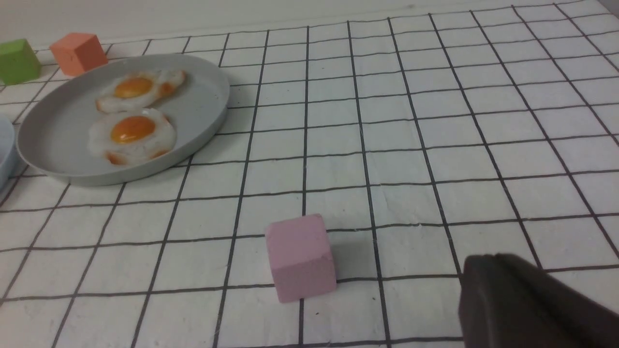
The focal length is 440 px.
Someone directly behind the camera, looking where it looks, wants to face the egg near (x=132, y=136). Should they turn left or right?
a. right
b. left
b.
If the camera wanted to lean toward the egg near (x=132, y=136), which way would it lean, right or left?
a. left
b. right
a.
Suppose a depth sensor's output is colored so far things are bright and near things are dark. Which of the egg near (x=132, y=136) or the pink block near (x=297, y=240) shows up brighter?
a. the egg
b. the pink block
a.
Does the egg near (x=132, y=136) miss out on being the more distant of it and the pink block near (x=297, y=240) from the lens?
a. yes
b. no
b.
